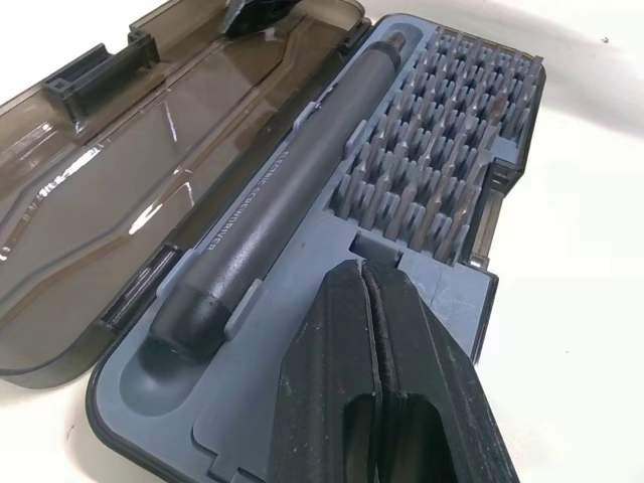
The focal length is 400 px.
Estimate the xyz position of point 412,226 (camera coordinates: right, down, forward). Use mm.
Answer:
(29, -5, 129)

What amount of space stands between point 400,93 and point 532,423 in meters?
0.133

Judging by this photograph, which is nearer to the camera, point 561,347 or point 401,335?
point 401,335

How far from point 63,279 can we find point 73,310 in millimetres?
12

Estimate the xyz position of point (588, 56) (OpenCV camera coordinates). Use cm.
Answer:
(15.1, -10.6, 22.2)

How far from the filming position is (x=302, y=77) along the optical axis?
0.572ft

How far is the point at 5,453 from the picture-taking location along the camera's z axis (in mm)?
96

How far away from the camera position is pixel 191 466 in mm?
89

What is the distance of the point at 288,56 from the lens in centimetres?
18.5

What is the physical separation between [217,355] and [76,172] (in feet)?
0.296

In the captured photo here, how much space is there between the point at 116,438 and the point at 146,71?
147 millimetres

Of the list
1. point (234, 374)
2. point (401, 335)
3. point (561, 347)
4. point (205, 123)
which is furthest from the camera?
point (205, 123)

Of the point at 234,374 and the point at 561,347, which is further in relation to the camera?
the point at 561,347

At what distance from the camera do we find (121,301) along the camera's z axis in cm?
10.4

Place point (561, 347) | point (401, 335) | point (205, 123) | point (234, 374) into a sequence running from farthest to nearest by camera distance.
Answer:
point (205, 123)
point (561, 347)
point (234, 374)
point (401, 335)

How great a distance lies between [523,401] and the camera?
0.368 ft

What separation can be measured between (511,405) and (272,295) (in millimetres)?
74

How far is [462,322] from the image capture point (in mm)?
118

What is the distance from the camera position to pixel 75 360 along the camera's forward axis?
0.098 meters

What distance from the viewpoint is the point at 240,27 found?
189 mm

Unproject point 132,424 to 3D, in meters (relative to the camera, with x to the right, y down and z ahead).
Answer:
(-0.047, 0.044, 0.096)

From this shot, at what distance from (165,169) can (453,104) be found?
12.0cm

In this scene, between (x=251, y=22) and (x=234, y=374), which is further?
(x=251, y=22)
